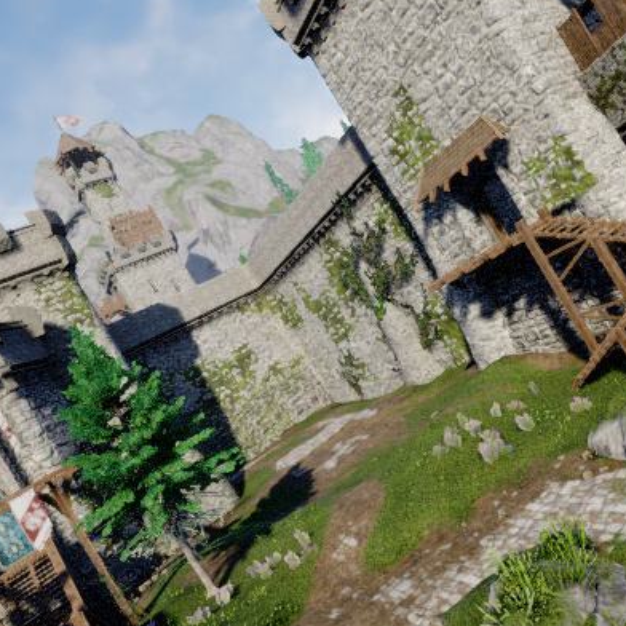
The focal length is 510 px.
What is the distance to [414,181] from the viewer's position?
2515cm

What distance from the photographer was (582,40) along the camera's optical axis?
1901 centimetres

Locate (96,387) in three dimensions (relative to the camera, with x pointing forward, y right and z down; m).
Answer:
(19.80, -7.84, 2.75)

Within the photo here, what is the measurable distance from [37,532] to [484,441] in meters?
16.5

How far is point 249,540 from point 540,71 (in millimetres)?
23077

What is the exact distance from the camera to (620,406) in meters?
13.4

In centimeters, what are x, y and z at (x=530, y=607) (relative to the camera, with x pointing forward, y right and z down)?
(772, 348, 468)

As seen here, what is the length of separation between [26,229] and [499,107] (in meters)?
30.3

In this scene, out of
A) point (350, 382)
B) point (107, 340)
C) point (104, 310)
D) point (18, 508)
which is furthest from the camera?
point (104, 310)

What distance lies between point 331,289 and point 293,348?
10.7 m

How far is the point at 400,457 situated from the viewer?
796 inches

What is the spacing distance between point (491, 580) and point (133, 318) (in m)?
38.9

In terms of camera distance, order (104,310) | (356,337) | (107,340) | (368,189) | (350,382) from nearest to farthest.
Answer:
1. (368,189)
2. (107,340)
3. (356,337)
4. (350,382)
5. (104,310)

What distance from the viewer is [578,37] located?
19.1m

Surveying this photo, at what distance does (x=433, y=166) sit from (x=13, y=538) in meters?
28.1

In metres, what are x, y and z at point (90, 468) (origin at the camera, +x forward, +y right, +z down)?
(19.87, -8.10, 5.78)

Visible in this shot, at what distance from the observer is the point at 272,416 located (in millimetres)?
46074

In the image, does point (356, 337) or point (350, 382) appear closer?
point (356, 337)

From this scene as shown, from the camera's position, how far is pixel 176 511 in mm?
19543

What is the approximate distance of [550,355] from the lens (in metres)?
22.3

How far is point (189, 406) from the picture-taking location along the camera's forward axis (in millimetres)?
44361

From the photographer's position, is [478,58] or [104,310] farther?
[104,310]

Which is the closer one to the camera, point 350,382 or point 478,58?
point 478,58
